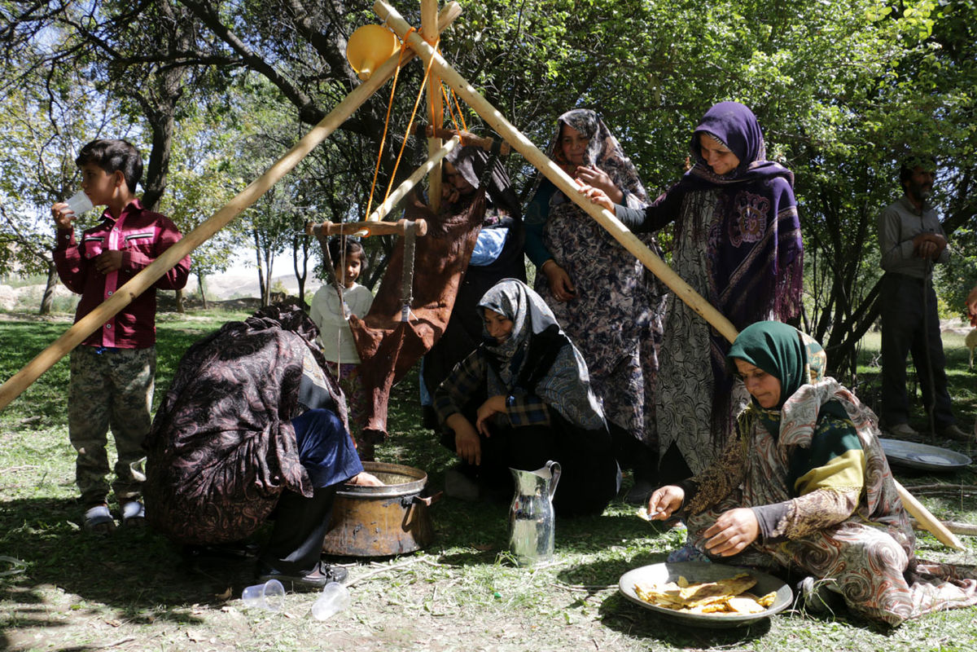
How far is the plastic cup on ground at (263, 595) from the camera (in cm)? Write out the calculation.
Opposite edges: (241, 595), (285, 595)
Actual size ~ 17.6 cm
Size in the image = 285 - 241 = 44 px
Focal length ~ 750 px
Depth = focal length * actual size / size in the image = 750 * 17.6 / 44 = 300.0 cm
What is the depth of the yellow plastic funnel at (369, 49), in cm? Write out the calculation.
Opposite edges: (352, 68), (391, 30)
Actual size ~ 26.9 cm
Size in the image = sqrt((391 - 352)**2 + (68 - 30)**2) = 54 px
Depth = focal length * actual size / size in the image = 750 * 26.9 / 54 = 373.6 cm
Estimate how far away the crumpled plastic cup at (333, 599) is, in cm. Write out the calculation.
Opposite edges: (343, 584), (319, 620)
Actual size ~ 17.2 cm
Size in the image = sqrt((343 - 319)**2 + (620 - 584)**2) = 43 px
Depth = focal length * actual size / size in the image = 750 * 17.2 / 43 = 300.0 cm
